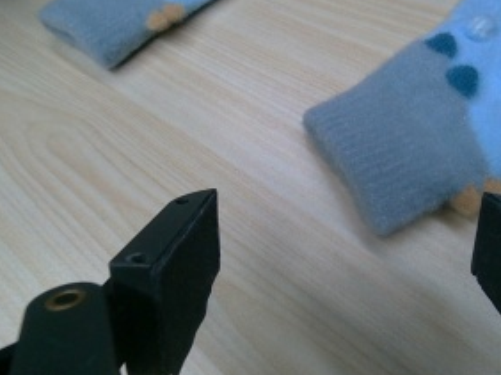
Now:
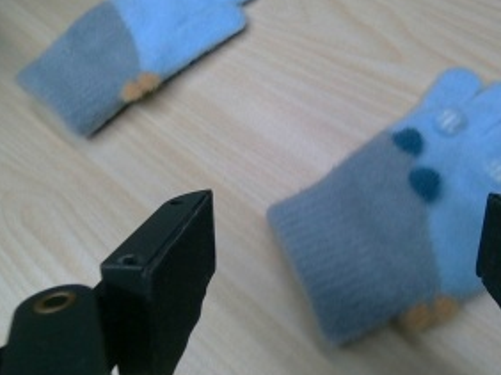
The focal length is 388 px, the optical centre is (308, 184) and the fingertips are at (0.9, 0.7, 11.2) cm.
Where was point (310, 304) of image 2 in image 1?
[355, 191]
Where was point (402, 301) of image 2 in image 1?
[451, 183]
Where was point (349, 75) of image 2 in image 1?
[373, 2]
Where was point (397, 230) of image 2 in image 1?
[439, 121]
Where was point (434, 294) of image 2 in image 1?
[483, 176]
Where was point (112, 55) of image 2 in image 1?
out of view
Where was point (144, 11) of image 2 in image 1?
out of view
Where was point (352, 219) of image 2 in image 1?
[393, 114]
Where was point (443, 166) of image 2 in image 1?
[479, 65]
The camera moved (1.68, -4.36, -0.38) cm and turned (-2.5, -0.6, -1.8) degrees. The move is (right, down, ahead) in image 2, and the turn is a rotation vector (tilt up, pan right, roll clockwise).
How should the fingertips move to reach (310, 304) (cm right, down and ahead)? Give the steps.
Match in image 1: (355, 191)
Lens distortion: small
Corrected for the turn = (355, 191) rotated by (2.5, 0.6, 1.8) degrees = (359, 176)
Shift in y = 176 - 304 = -128 px
Pixels from centre = 176 - 184 = -8 px
Depth = (focal length * move down - pixels from centre * move ahead) / shift = (388 * (-4.36) - (-8) * (-0.38)) / (-128) = (-1691.68 - 3.04) / (-128) = -1694.72 / (-128) = 13.2 cm
Right of the camera = (x - centre x) * depth / focal length = (310 - 308) * 13.2 / 388 = 0.1 cm
Down from the camera = (y - centre y) * depth / focal length = (304 - 184) * 13.2 / 388 = 4.1 cm
Offset = (right, down, depth) - fingertips = (0.1, 4.1, 13.2) - (0.9, 0.7, 11.2) = (-0.8, 3.4, 2.0) cm
Would closing now pinch that exact spot? no
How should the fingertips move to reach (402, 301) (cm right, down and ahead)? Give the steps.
Match in image 1: (451, 183)
Lens distortion: small
Corrected for the turn = (451, 183) rotated by (2.5, 0.6, 1.8) degrees = (456, 171)
Shift in y = 171 - 301 = -130 px
Pixels from centre = 171 - 184 = -13 px
Depth = (focal length * move down - pixels from centre * move ahead) / shift = (388 * (-4.36) - (-13) * (-0.38)) / (-130) = (-1691.68 - 4.94) / (-130) = -1696.62 / (-130) = 13.1 cm
Right of the camera = (x - centre x) * depth / focal length = (402 - 308) * 13.1 / 388 = 3.2 cm
Down from the camera = (y - centre y) * depth / focal length = (301 - 184) * 13.1 / 388 = 4.0 cm
Offset = (right, down, depth) - fingertips = (3.2, 4.0, 13.1) - (0.9, 0.7, 11.2) = (2.3, 3.3, 1.9) cm
Would closing now pinch that exact spot? no
